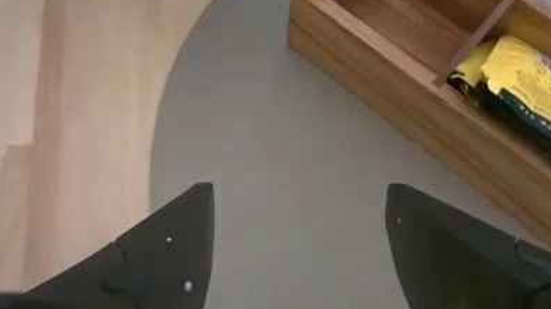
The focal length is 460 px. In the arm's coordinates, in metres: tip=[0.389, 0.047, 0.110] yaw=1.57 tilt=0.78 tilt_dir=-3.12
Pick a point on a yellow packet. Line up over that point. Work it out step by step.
Yellow packet: pixel (527, 79)
Going straight down, the gripper lands at: (290, 266)
Error right in the image ≈ 0.102 m
Error up in the image ≈ 0.071 m
Image right, in the arm's axes = (cos(yaw), sin(yaw)) = (cos(1.57), sin(1.57)) = (0.001, 1.000)
Image up, in the arm's axes = (-sin(yaw), cos(yaw)) = (-1.000, 0.001)
Move = error right × image right + error up × image up = 0.102 × (0.001, 1.000) + 0.071 × (-1.000, 0.001) = (-0.071, 0.102) m
Target = tip + move = (0.389, 0.047) + (-0.071, 0.102) = (0.318, 0.149) m
Distance to move = √((-0.071)² + 0.102²) = 0.124 m
Lined up to begin with (within 0.02 m)? 0.124 ≥ 0.02, so no
